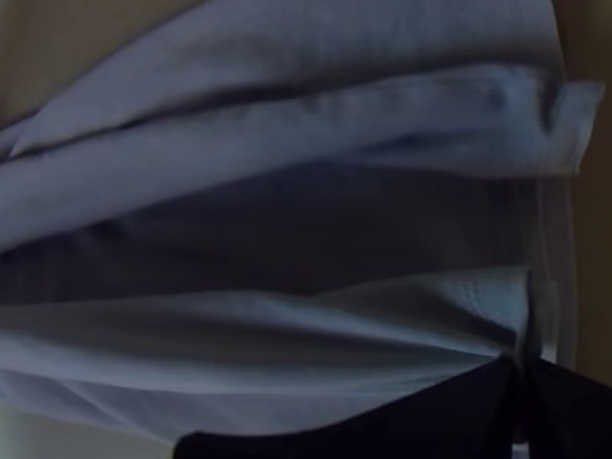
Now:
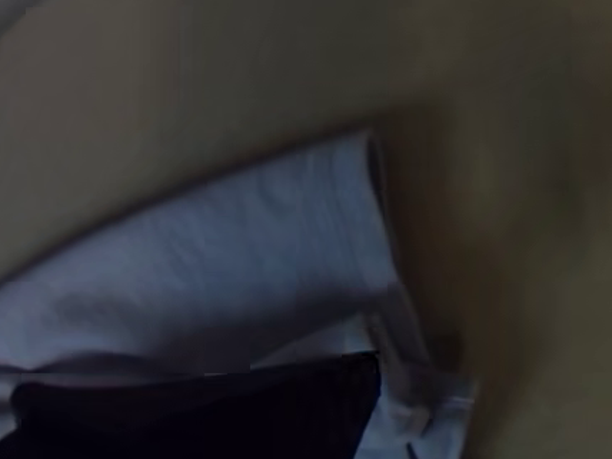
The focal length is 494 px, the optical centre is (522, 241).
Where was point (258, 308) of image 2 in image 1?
[411, 26]
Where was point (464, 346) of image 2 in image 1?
[602, 67]
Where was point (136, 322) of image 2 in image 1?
[272, 49]
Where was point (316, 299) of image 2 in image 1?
[473, 16]
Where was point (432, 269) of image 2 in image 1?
[579, 5]
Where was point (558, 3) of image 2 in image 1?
out of view
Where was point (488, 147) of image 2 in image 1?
out of view
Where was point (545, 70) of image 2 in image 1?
out of view
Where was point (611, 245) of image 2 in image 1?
out of view
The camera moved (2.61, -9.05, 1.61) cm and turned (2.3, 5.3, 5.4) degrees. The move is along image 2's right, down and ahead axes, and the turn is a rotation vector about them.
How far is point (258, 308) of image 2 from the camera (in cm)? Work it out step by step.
Same point in image 1: (411, 26)
Lens distortion: too large to triangulate
Depth by eye ≈ 14.8 cm
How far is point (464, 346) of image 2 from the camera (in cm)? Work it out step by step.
Same point in image 1: (602, 67)
Lens distortion: too large to triangulate
Depth by eye ≈ 15.4 cm
